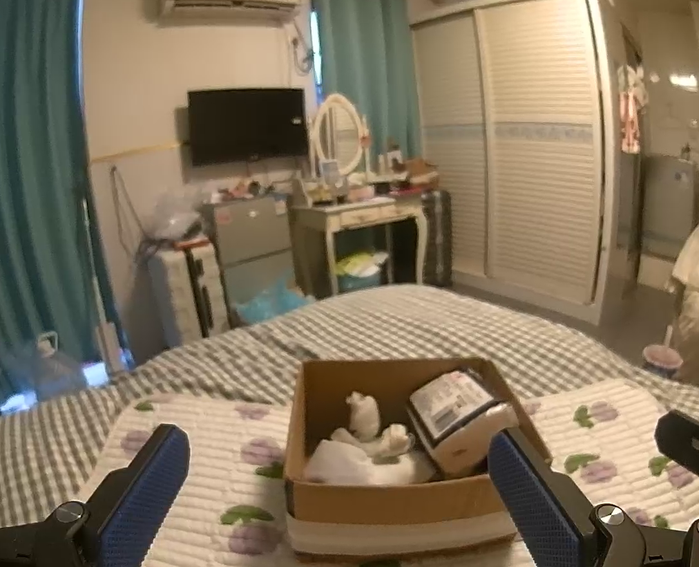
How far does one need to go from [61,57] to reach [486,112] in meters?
2.55

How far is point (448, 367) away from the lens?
0.44m

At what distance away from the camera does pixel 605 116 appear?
5.706 ft

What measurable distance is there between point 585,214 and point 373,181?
1.31m

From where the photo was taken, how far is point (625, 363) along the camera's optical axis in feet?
1.75

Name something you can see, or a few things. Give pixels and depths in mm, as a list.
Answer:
- wrapped tissue pack (459, 414): 342 mm
- white plush toy (372, 430): 414 mm
- white folded cloth (359, 465): 341 mm
- open cardboard box (391, 501): 254 mm

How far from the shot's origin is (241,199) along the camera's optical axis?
187.4 cm

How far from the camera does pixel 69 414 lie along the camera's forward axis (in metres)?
0.45

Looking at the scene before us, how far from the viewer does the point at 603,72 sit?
1647 millimetres

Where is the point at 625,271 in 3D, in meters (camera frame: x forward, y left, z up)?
(2.338, -1.965, 0.136)

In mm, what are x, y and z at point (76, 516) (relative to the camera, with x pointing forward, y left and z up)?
(62, 61, -51)

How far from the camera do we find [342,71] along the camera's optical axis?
237.7 cm

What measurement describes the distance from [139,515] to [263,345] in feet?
1.96

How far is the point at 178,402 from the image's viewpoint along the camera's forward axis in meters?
0.48

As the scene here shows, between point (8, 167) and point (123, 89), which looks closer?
point (8, 167)

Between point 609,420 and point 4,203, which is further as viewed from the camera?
point 4,203

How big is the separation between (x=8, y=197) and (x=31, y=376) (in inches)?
36.78

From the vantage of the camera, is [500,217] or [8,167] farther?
[500,217]
